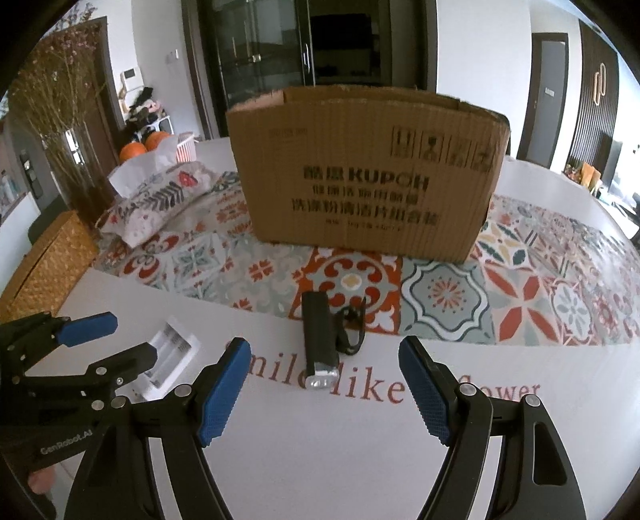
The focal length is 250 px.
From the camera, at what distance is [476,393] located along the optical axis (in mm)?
65

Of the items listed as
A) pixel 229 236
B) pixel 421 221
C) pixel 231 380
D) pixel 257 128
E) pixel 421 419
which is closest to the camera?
pixel 231 380

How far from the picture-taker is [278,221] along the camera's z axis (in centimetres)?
24.3

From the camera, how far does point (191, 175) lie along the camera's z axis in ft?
1.104

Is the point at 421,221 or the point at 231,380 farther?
the point at 421,221

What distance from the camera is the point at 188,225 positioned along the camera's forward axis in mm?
318

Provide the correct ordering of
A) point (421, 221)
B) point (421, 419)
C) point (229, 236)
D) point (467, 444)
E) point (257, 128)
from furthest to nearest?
1. point (229, 236)
2. point (421, 221)
3. point (257, 128)
4. point (421, 419)
5. point (467, 444)

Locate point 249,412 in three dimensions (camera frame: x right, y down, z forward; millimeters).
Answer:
(-54, 98, 152)

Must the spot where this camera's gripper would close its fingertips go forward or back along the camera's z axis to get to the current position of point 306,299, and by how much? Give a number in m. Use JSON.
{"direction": "forward", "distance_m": 0.054}

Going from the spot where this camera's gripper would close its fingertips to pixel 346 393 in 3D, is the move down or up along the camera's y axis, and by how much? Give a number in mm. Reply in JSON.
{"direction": "down", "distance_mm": 46}

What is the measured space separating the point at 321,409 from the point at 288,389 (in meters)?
0.029

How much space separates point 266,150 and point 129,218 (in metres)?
0.239

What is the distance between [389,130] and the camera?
0.487 feet

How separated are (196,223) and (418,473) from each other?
0.379 metres

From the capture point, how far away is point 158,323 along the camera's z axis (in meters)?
0.206

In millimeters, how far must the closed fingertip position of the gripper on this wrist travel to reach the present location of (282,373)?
64

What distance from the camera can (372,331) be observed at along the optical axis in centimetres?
19.0

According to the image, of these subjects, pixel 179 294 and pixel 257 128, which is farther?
pixel 179 294

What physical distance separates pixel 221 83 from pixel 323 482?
198.0 centimetres

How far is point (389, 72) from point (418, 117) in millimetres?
1585

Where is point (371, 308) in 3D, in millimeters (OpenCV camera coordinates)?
(40, 28, 205)

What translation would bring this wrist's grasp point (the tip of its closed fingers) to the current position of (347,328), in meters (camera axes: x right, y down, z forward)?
(0.017, 0.006, 0.065)

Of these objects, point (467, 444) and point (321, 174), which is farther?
point (321, 174)

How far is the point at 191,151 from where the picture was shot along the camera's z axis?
487mm

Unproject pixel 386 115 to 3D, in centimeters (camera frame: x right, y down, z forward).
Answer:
(4.3, -11.1, 14.0)

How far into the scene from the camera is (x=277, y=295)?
0.222m

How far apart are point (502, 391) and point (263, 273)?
243mm
